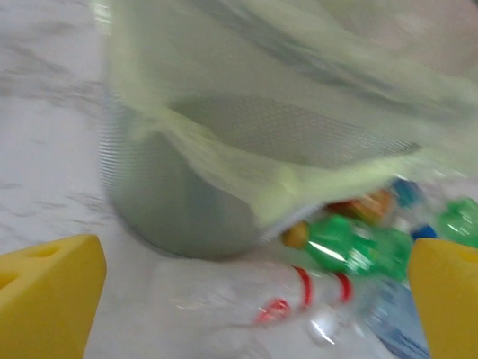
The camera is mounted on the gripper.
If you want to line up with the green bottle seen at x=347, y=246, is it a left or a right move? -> right
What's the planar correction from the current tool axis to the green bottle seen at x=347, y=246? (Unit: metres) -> right 0.093, down 0.198
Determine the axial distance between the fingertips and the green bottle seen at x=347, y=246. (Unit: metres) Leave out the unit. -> 0.199
